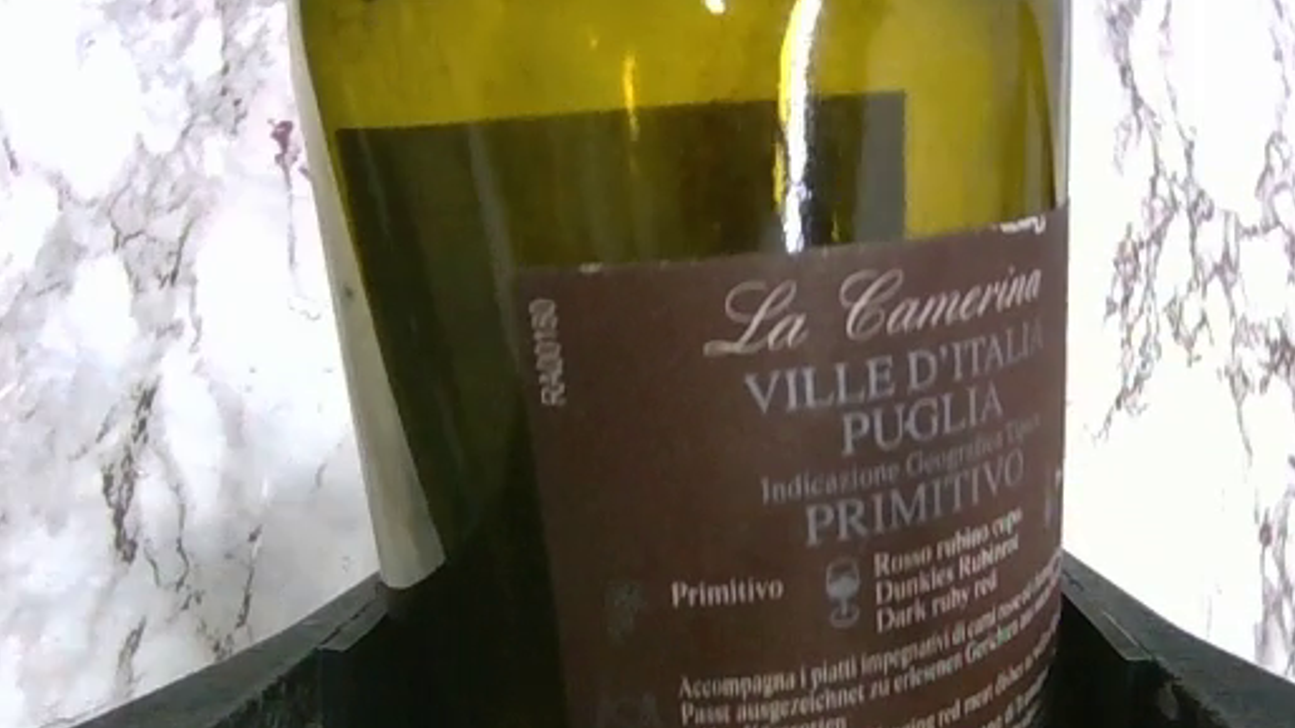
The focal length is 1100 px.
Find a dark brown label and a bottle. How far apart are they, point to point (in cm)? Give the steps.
Dark brown label: at (799, 404), depth ≈ 8.4 cm
Bottle: at (681, 44), depth ≈ 8.1 cm
Gap across the image ≈ 2.8 cm
Depth gap = 8.4 - 8.1 = 0.3 cm
Total distance = √(gap across the image² + depth gap²) = √(2.8² + 0.3²) = 2.8 cm
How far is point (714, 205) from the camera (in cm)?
8.2
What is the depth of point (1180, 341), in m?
0.324
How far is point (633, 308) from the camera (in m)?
0.081
